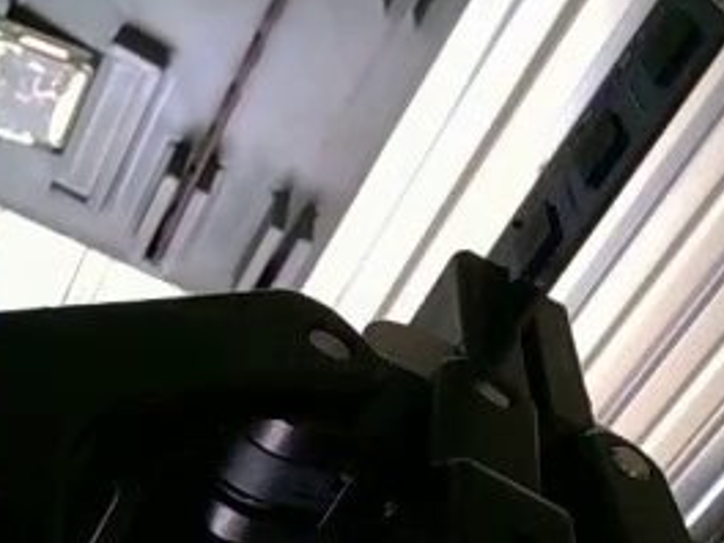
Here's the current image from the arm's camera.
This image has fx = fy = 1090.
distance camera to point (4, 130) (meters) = 0.353
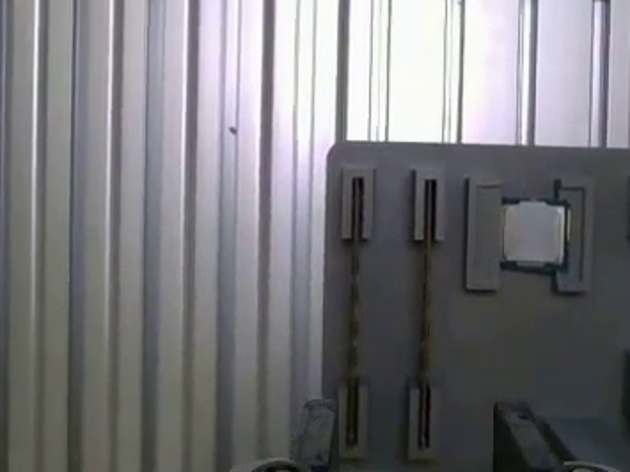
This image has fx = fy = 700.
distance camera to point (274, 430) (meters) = 0.378
